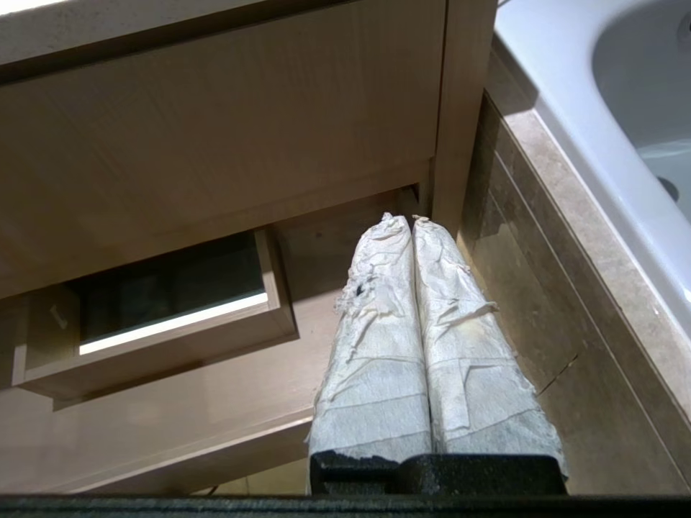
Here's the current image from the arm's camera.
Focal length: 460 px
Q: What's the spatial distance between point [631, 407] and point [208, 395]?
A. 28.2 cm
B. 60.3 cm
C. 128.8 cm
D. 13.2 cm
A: B. 60.3 cm
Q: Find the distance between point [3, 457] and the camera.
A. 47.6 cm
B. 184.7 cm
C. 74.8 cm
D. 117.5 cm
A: C. 74.8 cm
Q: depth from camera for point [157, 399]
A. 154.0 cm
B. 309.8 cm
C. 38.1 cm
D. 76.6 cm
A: D. 76.6 cm
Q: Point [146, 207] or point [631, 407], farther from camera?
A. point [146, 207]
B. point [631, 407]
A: A. point [146, 207]
